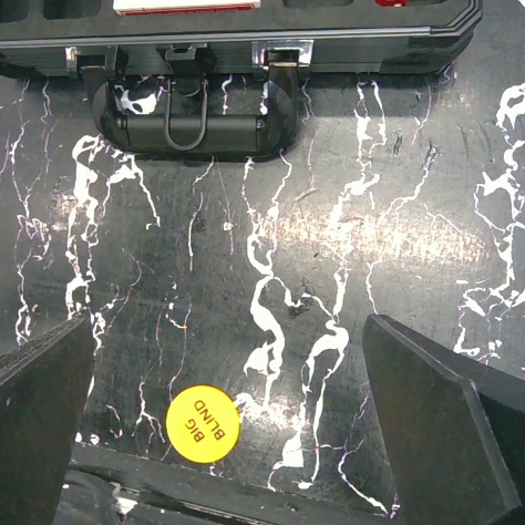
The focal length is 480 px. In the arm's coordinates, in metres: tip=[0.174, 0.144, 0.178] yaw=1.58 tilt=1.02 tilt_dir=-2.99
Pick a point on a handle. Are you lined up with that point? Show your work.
Handle: pixel (219, 136)
Going straight down, the gripper lands at: (288, 325)
Error right in the image ≈ -0.040 m
Error up in the image ≈ 0.121 m
Image right, in the arm's axes = (cos(yaw), sin(yaw)) = (cos(1.58), sin(1.58)) = (-0.009, 1.000)
Image up, in the arm's axes = (-sin(yaw), cos(yaw)) = (-1.000, -0.009)
Move = error right × image right + error up × image up = -0.040 × (-0.009, 1.000) + 0.121 × (-1.000, -0.009) = (-0.121, -0.041) m
New position = tip + move = (0.174, 0.144) + (-0.121, -0.041) = (0.053, 0.103) m
Distance to move = √((-0.121)² + (-0.041)²) = 0.128 m
Lined up (within 0.02 m)? 0.128 ≥ 0.02, so no
